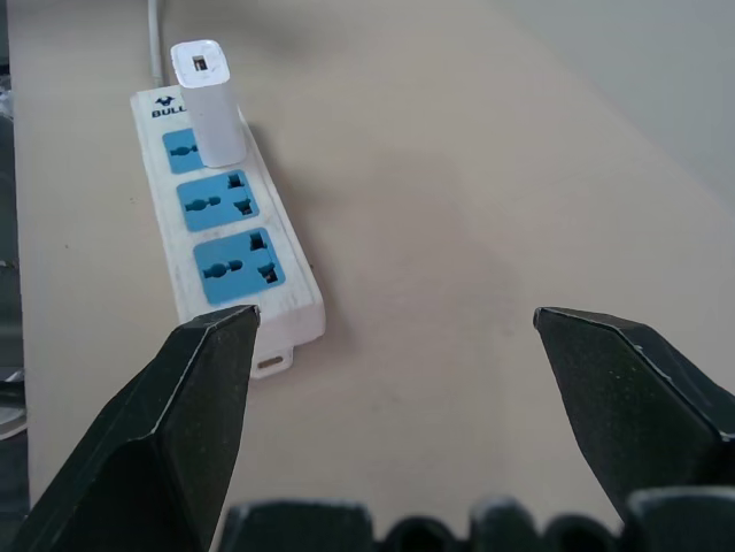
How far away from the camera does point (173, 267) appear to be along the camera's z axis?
0.634 feet

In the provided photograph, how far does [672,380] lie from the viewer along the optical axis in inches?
2.53

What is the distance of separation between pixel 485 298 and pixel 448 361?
45mm

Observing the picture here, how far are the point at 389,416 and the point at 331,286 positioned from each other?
0.241ft

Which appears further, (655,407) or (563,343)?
(563,343)

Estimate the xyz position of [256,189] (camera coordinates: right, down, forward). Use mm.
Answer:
(-51, -42, 223)

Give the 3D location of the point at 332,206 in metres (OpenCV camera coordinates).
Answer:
(-0.017, -0.041, 0.268)

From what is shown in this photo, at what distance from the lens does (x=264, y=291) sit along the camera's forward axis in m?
0.190

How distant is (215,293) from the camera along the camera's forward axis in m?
0.187

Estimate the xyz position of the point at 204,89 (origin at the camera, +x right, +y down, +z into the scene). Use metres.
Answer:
(-0.069, -0.082, 0.198)

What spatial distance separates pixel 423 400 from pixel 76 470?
0.162 metres

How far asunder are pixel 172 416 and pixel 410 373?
15.9 cm

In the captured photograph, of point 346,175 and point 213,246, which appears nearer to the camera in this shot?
point 213,246

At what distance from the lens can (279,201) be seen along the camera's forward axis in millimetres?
220

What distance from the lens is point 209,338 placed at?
74 millimetres

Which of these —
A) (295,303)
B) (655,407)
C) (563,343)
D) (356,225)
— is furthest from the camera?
(356,225)

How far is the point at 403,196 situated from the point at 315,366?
12.3 centimetres

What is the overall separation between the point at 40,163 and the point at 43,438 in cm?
17.4

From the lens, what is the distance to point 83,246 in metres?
0.238

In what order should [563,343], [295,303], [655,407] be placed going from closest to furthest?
[655,407] < [563,343] < [295,303]

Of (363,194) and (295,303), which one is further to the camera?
(363,194)

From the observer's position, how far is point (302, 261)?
201 millimetres

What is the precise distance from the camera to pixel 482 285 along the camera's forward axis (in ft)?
0.803
